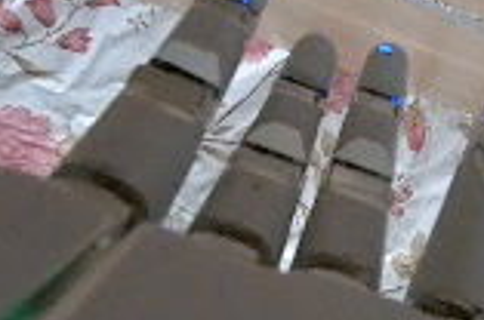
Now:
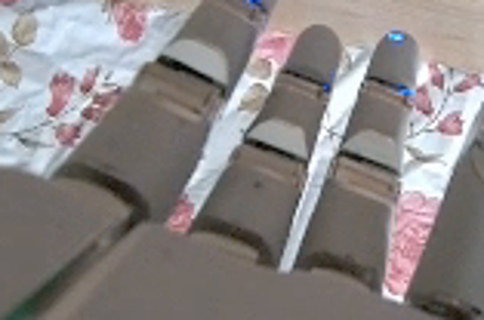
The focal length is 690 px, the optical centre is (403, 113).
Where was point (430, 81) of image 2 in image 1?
out of view
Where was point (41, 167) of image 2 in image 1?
out of view
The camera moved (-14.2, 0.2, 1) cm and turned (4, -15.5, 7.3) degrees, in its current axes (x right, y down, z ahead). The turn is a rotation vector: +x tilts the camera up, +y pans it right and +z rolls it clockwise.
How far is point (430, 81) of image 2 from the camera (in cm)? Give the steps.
Match in image 1: out of view, so can't triangulate
Estimated depth ≈ 56.8 cm
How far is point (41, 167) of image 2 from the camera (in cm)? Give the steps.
Match in image 1: out of view, so can't triangulate
Estimated depth ≈ 49.7 cm
